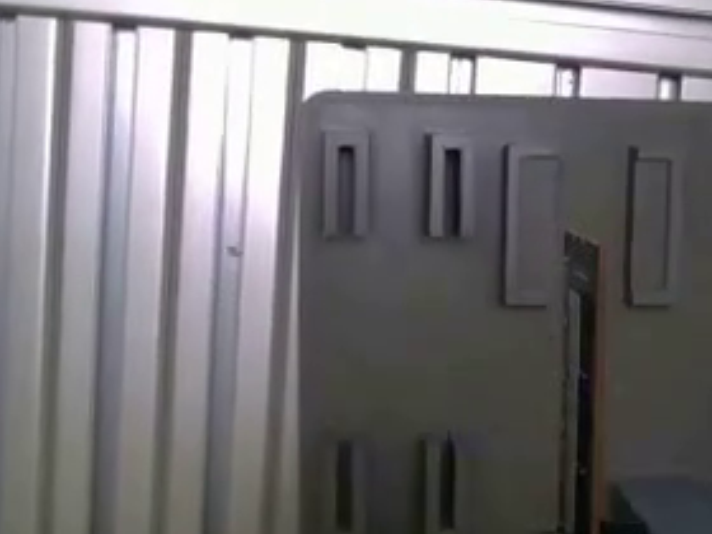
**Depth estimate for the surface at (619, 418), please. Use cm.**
36.9

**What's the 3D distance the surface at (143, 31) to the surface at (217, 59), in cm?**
2.6

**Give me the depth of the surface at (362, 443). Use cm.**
36.4

